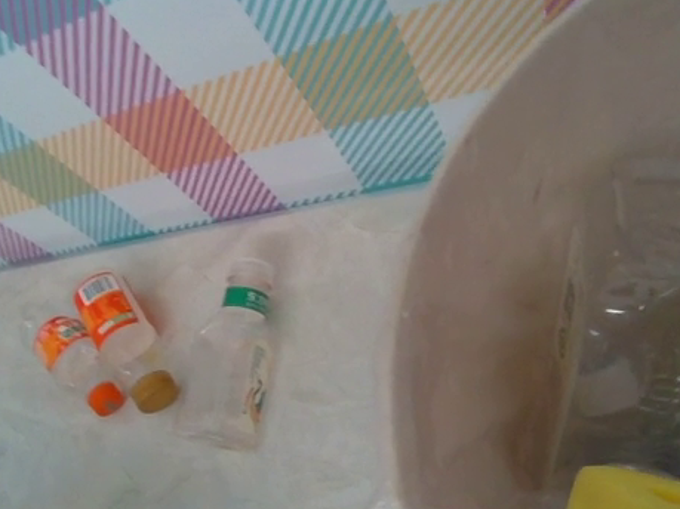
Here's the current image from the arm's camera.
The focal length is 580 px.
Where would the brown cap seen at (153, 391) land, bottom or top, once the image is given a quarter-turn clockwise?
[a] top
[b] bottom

a

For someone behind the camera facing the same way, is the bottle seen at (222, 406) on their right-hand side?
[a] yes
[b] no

b

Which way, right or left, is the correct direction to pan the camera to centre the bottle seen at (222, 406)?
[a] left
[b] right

a

